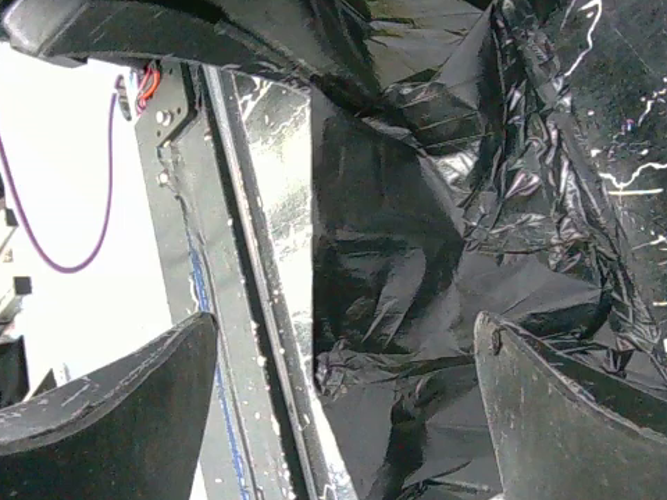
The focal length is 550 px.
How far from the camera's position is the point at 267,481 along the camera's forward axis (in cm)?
41.2

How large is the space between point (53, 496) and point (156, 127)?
0.497 metres

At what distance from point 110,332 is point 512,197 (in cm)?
52.9

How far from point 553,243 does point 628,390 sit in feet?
0.328

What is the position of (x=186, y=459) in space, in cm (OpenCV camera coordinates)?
(-3.2, 4.6, 12.1)

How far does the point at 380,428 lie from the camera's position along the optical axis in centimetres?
19.4

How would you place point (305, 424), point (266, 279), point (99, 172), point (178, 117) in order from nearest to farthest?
point (305, 424) → point (266, 279) → point (178, 117) → point (99, 172)

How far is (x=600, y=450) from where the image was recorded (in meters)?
0.074

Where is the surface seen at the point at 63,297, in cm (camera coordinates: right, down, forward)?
(-34.8, 6.2, 71.1)

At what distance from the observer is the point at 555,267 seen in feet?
0.590

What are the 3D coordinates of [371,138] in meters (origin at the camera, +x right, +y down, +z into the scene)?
(0.013, -0.038, 0.185)

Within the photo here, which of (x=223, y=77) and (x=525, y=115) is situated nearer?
(x=525, y=115)

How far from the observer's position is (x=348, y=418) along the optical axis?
0.638 feet

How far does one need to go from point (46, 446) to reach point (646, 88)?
0.248 m

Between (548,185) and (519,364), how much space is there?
9.5 cm

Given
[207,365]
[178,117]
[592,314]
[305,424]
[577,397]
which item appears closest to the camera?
[577,397]

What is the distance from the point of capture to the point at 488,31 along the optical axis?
0.189 meters

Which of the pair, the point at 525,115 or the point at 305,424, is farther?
the point at 305,424

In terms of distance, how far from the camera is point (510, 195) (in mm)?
190

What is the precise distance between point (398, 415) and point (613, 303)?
8.3 centimetres

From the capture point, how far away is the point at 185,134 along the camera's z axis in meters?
0.491

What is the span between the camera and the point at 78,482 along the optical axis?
0.242 ft

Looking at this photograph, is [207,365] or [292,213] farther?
[292,213]
